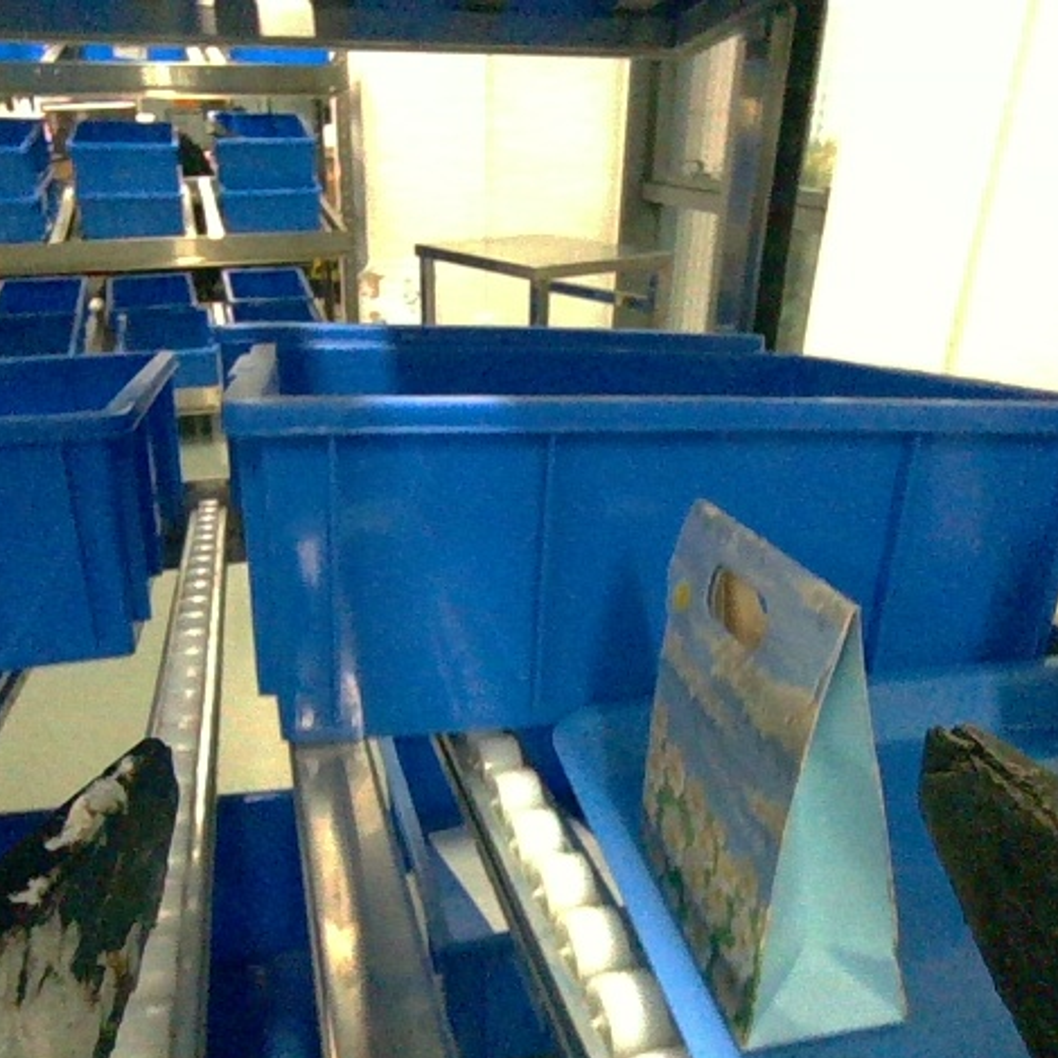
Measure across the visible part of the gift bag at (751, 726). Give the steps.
True size ≈ 17.9 cm
Opposite edges: (723, 512), (793, 1040)
Size in pixels = sqrt((793 - 723)^2 + (1040 - 512)^2) = 533 px
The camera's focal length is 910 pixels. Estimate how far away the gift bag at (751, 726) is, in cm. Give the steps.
Depth = focal length * true size / size in pixels = 910 * 17.9 / 533 = 30.6 cm
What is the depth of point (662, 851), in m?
0.373
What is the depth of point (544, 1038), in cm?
35.1
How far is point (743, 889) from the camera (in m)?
0.298
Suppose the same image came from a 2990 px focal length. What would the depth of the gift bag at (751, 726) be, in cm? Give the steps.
Depth = focal length * true size / size in pixels = 2990 * 17.9 / 533 = 100.4 cm
